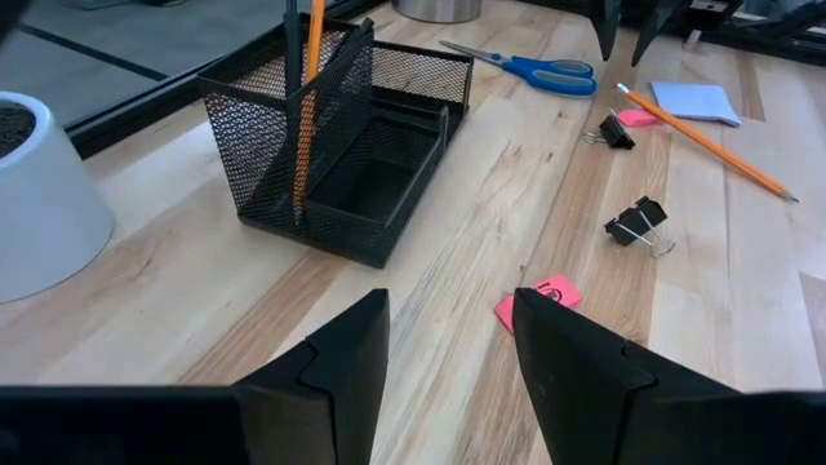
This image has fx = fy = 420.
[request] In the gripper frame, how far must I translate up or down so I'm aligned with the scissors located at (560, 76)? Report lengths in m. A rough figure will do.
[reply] The TCP, moving up or down in the gripper frame to center on the scissors located at (560, 76), needs to go 0.06 meters up.
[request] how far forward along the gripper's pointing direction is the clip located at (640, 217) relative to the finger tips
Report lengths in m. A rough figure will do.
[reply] About 0.16 meters along the axis.
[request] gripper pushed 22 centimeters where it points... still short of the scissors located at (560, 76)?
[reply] Yes.
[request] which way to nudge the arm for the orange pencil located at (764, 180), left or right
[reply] That's right.
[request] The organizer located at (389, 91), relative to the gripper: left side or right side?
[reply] From what I can see, left.
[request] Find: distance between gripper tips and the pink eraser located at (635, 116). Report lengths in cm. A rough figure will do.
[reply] I estimate 38 centimeters.
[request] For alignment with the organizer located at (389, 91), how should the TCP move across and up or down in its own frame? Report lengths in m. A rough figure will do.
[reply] It's 0.04 meters to the left and 0.05 meters up in the gripper's frame.
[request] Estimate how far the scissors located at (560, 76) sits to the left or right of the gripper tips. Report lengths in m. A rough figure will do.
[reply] My estimate is 0.14 meters to the right.
